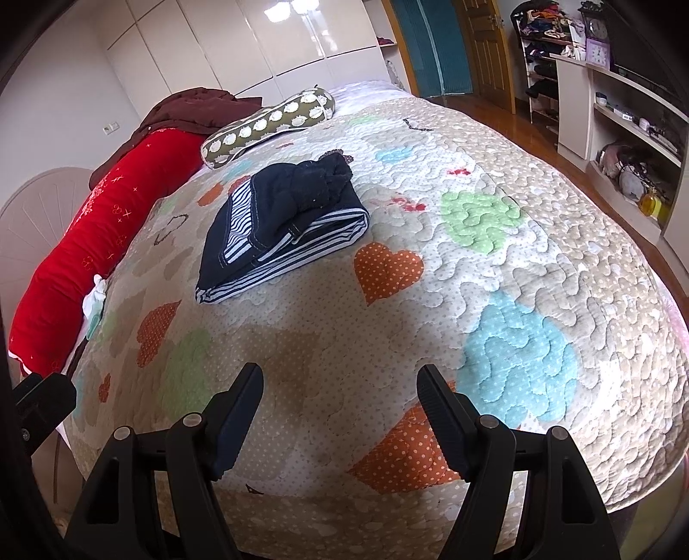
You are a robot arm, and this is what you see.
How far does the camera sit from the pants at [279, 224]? 0.209 meters
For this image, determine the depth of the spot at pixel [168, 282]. 0.322 meters
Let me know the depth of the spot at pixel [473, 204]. 0.220 meters
